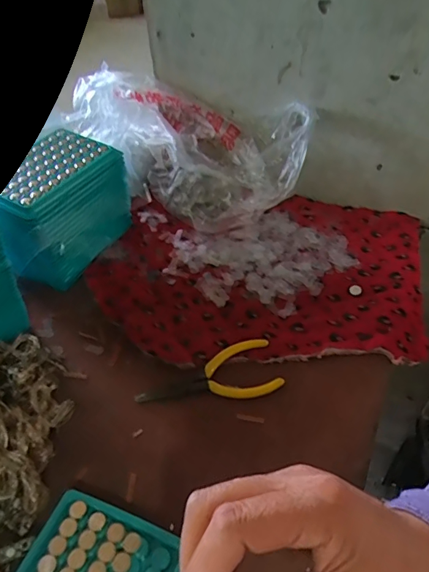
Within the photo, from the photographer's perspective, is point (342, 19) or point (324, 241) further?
point (324, 241)

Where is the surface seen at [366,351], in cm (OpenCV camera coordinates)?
(13.6, 5.9, 39.7)

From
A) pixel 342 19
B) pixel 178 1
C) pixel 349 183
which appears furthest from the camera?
pixel 349 183

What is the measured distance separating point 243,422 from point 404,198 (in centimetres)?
33.1

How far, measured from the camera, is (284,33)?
0.452m

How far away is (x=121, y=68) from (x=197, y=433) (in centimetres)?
44.5

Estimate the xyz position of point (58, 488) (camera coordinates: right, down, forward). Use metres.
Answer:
(-0.116, 0.150, 0.330)

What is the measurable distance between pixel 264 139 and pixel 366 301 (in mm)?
227

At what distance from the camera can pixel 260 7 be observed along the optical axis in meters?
0.446

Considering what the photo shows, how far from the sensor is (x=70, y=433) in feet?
1.194

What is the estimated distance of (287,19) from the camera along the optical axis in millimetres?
443

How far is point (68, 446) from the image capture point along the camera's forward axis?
35.5cm

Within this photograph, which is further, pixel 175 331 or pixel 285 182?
pixel 285 182

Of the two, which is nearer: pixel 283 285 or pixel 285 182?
pixel 283 285

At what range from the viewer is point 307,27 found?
438mm

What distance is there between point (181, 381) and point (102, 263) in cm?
17.9

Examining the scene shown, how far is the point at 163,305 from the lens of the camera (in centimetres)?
44.2

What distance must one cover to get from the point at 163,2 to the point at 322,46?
184mm

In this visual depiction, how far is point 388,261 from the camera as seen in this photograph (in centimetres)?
47.5

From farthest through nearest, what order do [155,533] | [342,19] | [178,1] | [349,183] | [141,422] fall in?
1. [349,183]
2. [178,1]
3. [342,19]
4. [141,422]
5. [155,533]

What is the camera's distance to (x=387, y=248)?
0.490m

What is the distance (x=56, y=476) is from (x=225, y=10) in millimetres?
468

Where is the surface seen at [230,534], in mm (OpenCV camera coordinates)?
(7, 106, 189)
